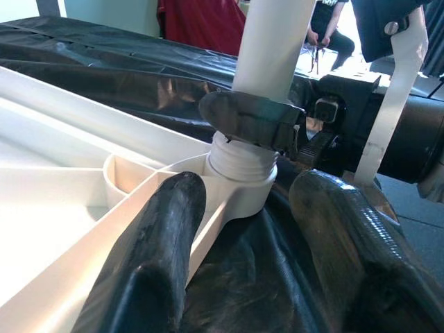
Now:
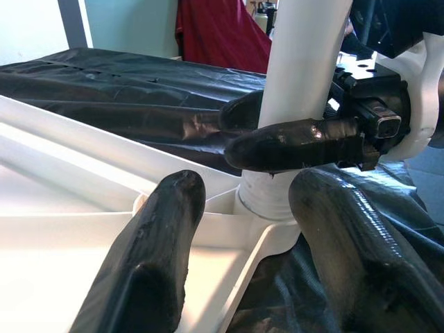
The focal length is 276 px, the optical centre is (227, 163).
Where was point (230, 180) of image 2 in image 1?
[202, 146]
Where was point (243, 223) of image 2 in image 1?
[211, 185]
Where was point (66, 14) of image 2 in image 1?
out of view
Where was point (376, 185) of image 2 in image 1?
hidden
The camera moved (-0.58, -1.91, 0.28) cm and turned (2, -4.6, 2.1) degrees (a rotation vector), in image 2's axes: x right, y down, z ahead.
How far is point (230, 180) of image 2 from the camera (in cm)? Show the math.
Match in image 1: (202, 146)
Lens distortion: small
Without the rotation = (202, 146) rotated by (-2, 4.6, -2.1) degrees = (224, 156)
Shift in y = 156 − 180 = -24 px
Pixels from centre = 156 − 163 = -7 px
Depth = (focal length × move down − pixels from centre × move ahead) / shift = (276 × (-1.91) − (-7) × 0.28) / (-24) = (-527.16 − (-1.96)) / (-24) = -525.2 / (-24) = 21.9 cm
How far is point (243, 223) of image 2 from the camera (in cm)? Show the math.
Match in image 1: (211, 185)
Lens distortion: small
Without the rotation = (211, 185) rotated by (-2, 4.6, -2.1) degrees = (234, 195)
Shift in y = 195 − 223 = -28 px
Pixels from centre = 195 − 163 = 32 px
Depth = (focal length × move down − pixels from centre × move ahead) / shift = (276 × (-1.91) − 32 × 0.28) / (-28) = (-527.16 − 8.96) / (-28) = -536.12 / (-28) = 19.1 cm
